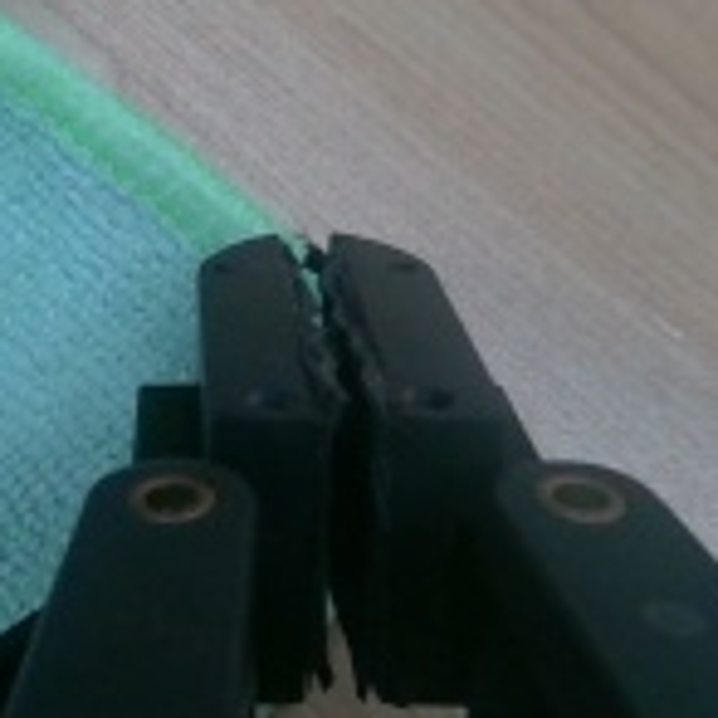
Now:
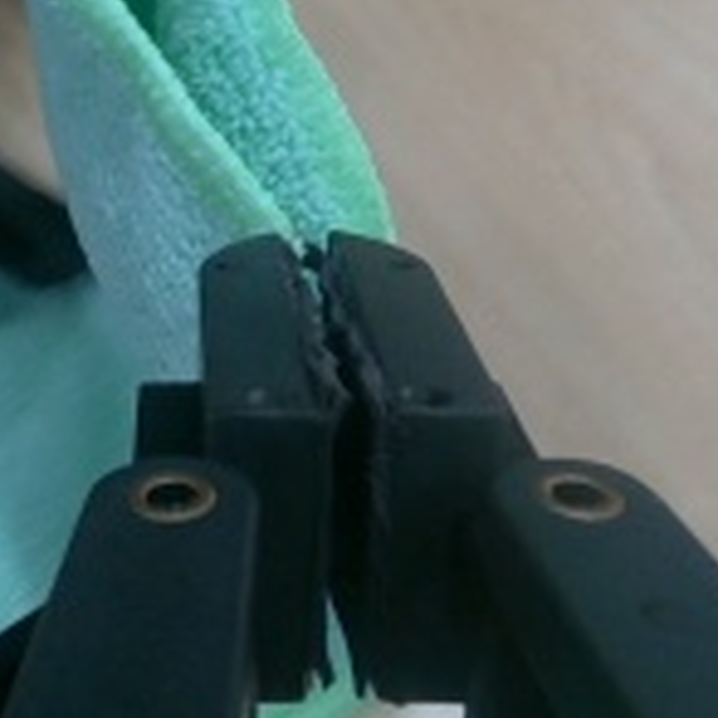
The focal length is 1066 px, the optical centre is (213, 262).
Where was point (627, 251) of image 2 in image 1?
[38, 322]
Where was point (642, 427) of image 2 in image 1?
out of view
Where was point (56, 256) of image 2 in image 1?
moved
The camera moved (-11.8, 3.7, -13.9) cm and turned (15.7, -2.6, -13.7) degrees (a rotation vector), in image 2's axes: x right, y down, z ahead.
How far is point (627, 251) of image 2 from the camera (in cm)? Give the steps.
Match in image 1: (38, 322)
Lens distortion: small
Without the rotation = (38, 322) rotated by (-15.7, 2.6, 13.7) degrees = (34, 582)
Shift in x = 34 - 627 = -593 px
Pixels from centre = 34 - 213 = -179 px
Depth = (focal length * move right - pixels from centre * move ahead) / shift = (1066 * (-11.8) - (-179) * (-13.9)) / (-593) = (-12578.8 - 2488.1) / (-593) = -15066.9 / (-593) = 25.4 cm
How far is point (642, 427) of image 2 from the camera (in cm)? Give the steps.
Match in image 1: out of view, so can't triangulate
Depth: about 22.7 cm
